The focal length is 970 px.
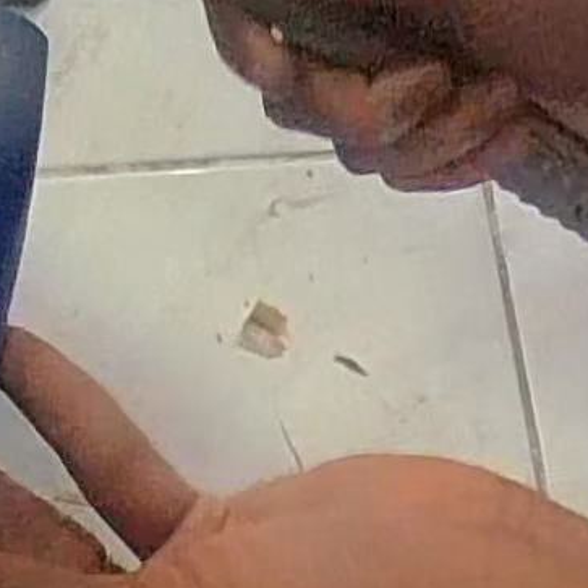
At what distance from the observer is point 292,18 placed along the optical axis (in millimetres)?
266

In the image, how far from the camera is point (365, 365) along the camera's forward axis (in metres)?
0.489

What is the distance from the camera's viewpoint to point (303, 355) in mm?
488

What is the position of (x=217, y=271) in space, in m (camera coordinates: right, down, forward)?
(-0.039, -0.012, 0.492)

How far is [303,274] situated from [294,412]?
69 mm

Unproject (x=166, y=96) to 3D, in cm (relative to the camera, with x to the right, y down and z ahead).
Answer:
(-6.7, -10.4, 50.7)

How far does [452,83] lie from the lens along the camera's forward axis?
275 mm

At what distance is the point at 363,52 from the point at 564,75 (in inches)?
2.41

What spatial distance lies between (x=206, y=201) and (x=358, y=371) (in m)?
0.114

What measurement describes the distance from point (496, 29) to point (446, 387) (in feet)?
0.813

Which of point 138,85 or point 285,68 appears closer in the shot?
point 285,68

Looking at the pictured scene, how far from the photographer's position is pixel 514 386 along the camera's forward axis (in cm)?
49.5

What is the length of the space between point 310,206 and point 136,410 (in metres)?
0.135

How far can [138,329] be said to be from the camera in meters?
0.486

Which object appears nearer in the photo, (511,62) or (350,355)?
(511,62)

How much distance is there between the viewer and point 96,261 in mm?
493

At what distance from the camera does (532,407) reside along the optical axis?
49.5cm

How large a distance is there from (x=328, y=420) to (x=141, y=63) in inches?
8.06

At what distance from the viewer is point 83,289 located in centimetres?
49.1

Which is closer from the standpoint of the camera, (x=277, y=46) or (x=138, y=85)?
(x=277, y=46)

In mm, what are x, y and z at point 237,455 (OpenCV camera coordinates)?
(-28, 78, 475)
